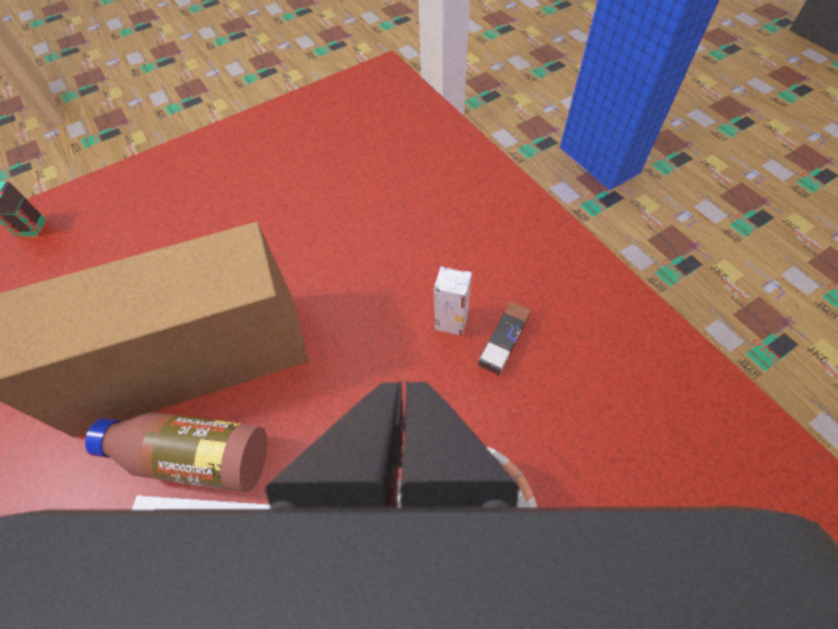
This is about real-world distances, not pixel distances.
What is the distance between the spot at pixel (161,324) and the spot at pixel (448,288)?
219 millimeters

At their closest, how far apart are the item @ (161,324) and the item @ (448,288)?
121 millimeters

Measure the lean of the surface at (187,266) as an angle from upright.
90°

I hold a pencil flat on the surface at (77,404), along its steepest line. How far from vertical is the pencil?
0°

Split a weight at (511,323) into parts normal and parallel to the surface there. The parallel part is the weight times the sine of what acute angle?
0°

